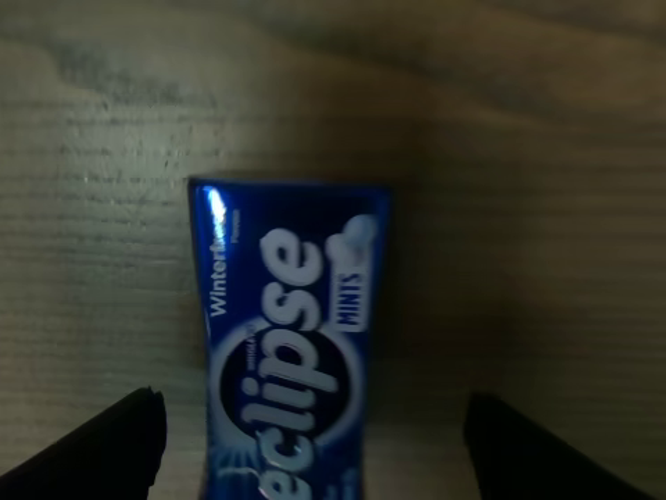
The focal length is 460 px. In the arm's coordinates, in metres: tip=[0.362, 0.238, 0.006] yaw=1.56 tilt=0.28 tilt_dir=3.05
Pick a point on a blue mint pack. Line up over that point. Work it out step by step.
Blue mint pack: at (292, 346)
Spot straight below the gripper: (322, 394)
Offset right in the image ≈ -0.007 m
Offset up in the image ≈ 0.014 m
Image right, in the arm's axes = (cos(yaw), sin(yaw)) = (cos(1.56), sin(1.56)) = (0.011, 1.000)
Image up, in the arm's axes = (-sin(yaw), cos(yaw)) = (-1.000, 0.011)
Move = offset right * image right + offset up * image up = -0.007 * (0.011, 1.000) + 0.014 * (-1.000, 0.011) = (-0.014, -0.007) m
Target = tip + move = (0.362, 0.238) + (-0.014, -0.007) = (0.348, 0.231) m
Length of the move = sqrt((-0.014)^2 + (-0.007)^2) = 0.016 m
Lined up to begin with (within 0.02 m)? 0.016 < 0.02, so yes
